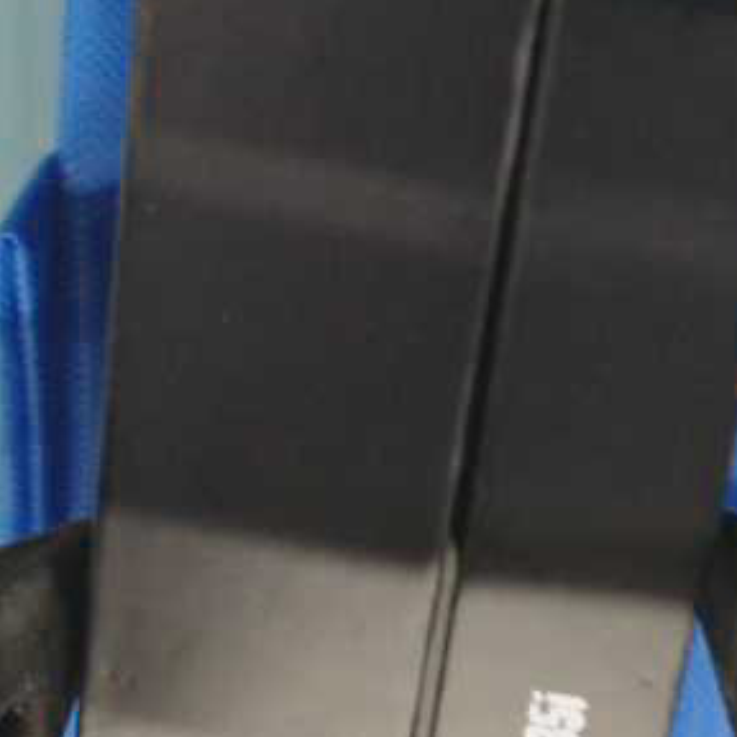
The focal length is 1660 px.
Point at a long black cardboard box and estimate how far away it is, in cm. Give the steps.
Location: (408, 495)
Edges: (107, 446), (721, 500)
Size in the image = sqrt((721 - 107)^2 + (500 - 446)^2) = 616 px
Physical size: about 5.0 cm
Depth = focal length * physical size / size in the image = 1660 * 5.0 / 616 = 13.5 cm
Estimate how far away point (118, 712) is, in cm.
14.6
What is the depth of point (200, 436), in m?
0.134
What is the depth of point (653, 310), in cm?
12.7
